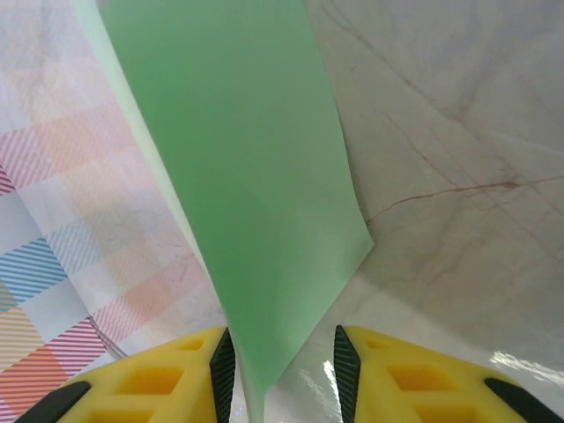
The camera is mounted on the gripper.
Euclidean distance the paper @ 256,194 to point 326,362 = 9.2 cm
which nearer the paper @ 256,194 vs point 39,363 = the paper @ 256,194
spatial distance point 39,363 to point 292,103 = 72.2 cm
